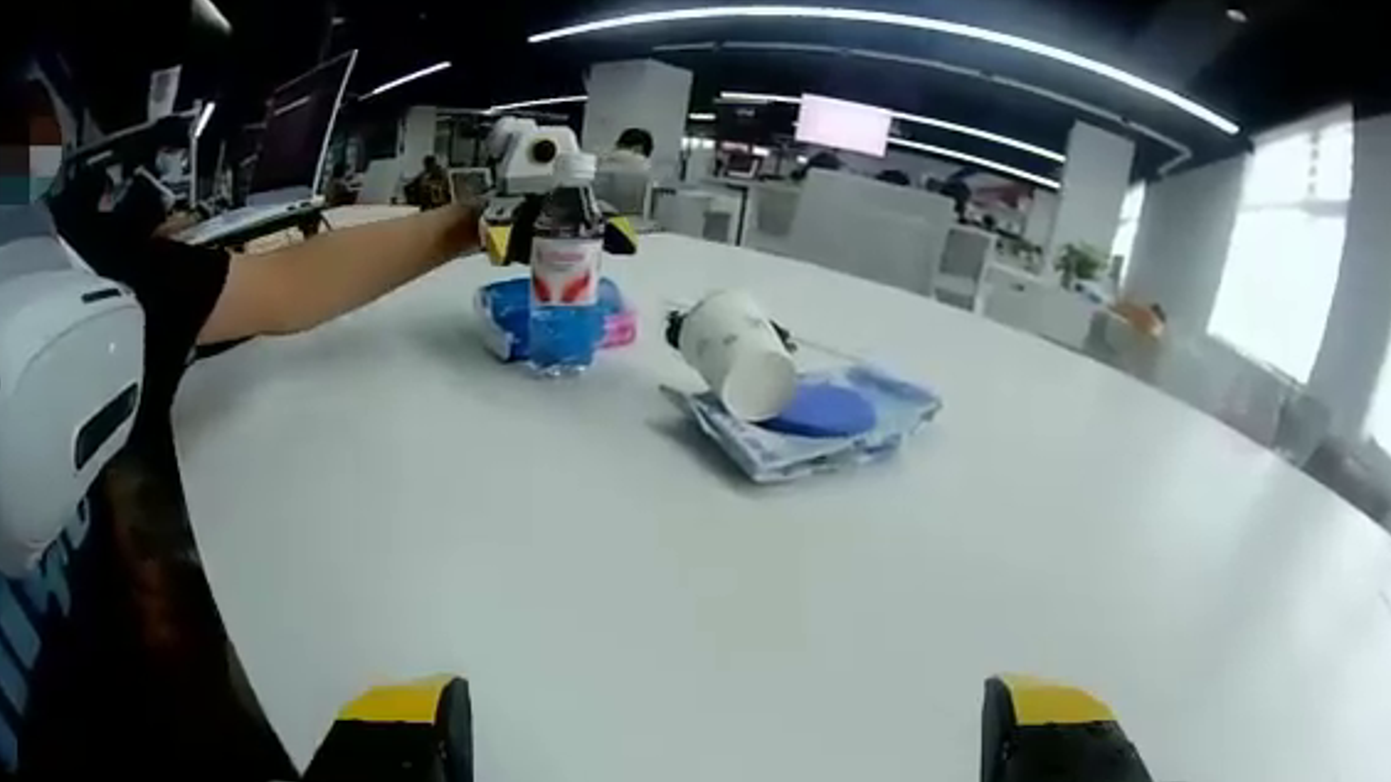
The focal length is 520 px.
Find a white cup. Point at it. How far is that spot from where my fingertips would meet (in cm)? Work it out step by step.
Where the fingertips would meet: at (750, 667), depth: about 12.8 cm
White cup: at (731, 344), depth: about 33.6 cm
Ahead = object depth - fingertip depth = 33.6 - 12.8 = 20.8 cm
Right of the fingertips: about 0.5 cm
Down from the fingertips: about -12.7 cm
Distance = sqrt(ahead^2 + right^2 + down^2) = sqrt(20.8^2 + 0.5^2 + (-12.7)^2) = 24.4 cm
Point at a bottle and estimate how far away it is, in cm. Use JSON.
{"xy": [566, 235], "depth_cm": 37.3}
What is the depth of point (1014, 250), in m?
4.57
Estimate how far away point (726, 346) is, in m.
0.34
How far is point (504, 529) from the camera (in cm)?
25.2
